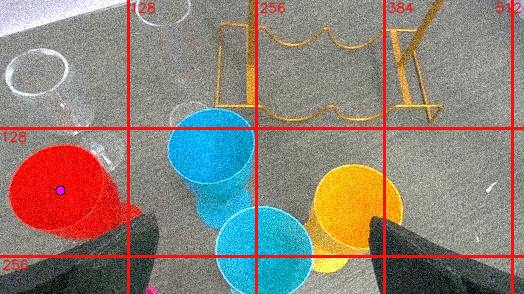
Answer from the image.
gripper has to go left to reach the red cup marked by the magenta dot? Yes.
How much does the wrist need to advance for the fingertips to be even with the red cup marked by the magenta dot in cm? ~15.5cm.
